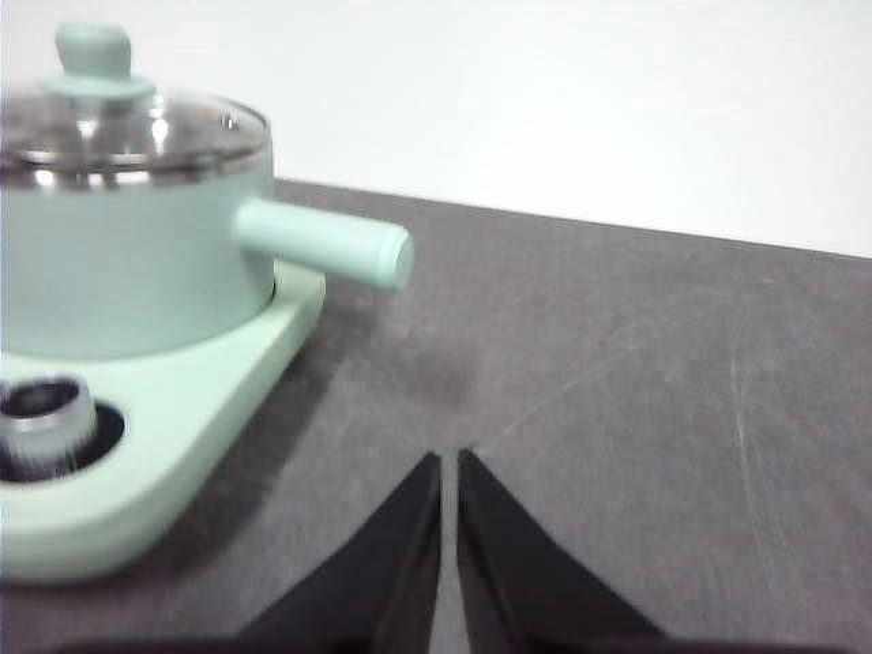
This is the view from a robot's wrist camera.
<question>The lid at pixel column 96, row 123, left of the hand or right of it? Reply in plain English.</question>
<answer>Compared with the jaws, the lid at pixel column 96, row 123 is off to the left.</answer>
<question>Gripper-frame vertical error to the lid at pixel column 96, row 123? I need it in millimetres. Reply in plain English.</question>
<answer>For the arm to point straight at the lid at pixel column 96, row 123, its up/down shift in the gripper's own frame is 57 millimetres up.</answer>
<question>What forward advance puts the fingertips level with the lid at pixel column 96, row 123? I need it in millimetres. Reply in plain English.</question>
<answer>The fingertips would draw level with the lid at pixel column 96, row 123 after a forward move of 175 millimetres.</answer>
